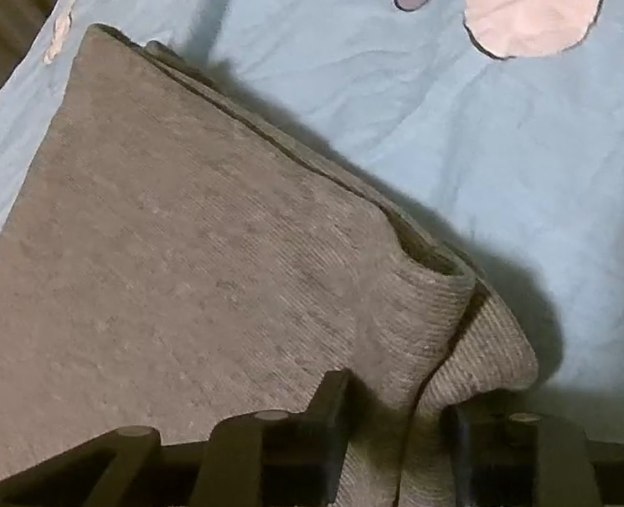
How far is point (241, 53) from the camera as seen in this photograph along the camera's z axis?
29.2cm

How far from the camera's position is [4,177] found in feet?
1.424

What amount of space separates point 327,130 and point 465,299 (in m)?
0.118

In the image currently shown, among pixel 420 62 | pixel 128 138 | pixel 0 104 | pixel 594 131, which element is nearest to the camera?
pixel 594 131

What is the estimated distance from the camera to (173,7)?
367mm

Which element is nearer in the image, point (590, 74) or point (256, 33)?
point (590, 74)

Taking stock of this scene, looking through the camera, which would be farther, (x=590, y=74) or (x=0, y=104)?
(x=0, y=104)

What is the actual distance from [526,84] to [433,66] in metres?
0.039

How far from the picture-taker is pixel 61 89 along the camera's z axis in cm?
42.6

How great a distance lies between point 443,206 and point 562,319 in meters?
0.053

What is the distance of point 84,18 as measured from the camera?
453 millimetres

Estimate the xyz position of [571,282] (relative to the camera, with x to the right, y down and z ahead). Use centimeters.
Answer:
(6.9, 0.8, 15.8)

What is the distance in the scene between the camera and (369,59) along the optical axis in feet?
0.778

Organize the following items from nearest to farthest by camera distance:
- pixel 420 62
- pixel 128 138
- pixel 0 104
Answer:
pixel 420 62 < pixel 128 138 < pixel 0 104

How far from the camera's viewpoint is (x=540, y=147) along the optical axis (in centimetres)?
17.6

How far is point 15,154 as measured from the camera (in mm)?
437

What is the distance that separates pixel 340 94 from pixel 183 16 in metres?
0.155

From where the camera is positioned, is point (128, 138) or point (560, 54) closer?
point (560, 54)

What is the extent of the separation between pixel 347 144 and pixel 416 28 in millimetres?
54

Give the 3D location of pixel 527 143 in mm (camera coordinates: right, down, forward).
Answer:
(64, -33, 179)

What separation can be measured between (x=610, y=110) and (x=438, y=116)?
58 mm

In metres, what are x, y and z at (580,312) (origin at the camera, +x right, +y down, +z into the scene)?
(0.069, 0.016, 0.153)

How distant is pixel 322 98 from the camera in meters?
0.245
